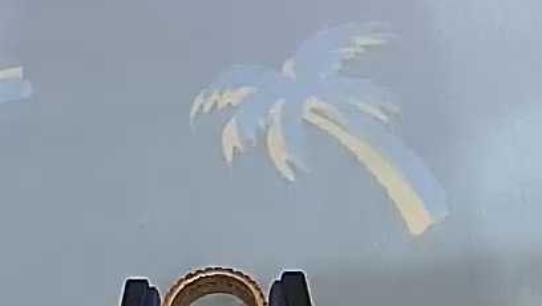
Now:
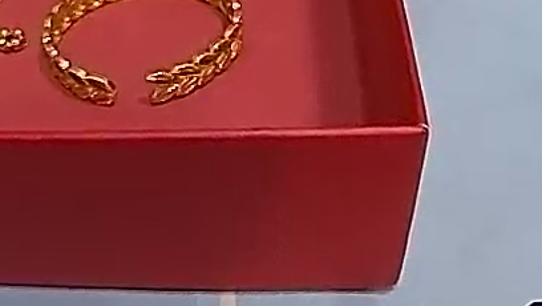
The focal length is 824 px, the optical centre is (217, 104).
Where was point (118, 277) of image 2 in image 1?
out of view
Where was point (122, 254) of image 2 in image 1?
out of view
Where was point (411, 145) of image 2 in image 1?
out of view
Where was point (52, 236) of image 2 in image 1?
out of view
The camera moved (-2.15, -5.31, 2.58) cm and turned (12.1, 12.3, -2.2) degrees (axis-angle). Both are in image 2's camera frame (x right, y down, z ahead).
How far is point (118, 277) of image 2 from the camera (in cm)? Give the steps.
Same point in image 1: out of view, so can't triangulate
Estimated depth ≈ 17.6 cm
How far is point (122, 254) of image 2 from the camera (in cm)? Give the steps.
Same point in image 1: out of view, so can't triangulate
Estimated depth ≈ 17.0 cm
